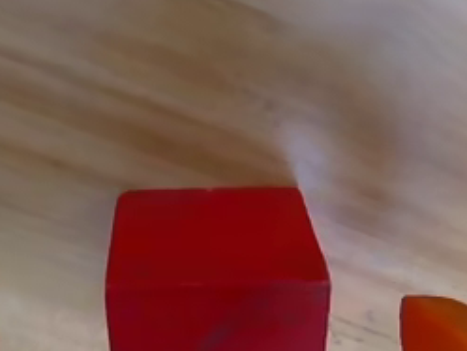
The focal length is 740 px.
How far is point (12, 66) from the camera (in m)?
0.15
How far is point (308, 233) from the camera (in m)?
0.14
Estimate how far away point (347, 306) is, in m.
0.18
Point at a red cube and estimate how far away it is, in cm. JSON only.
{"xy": [216, 320], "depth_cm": 13.1}
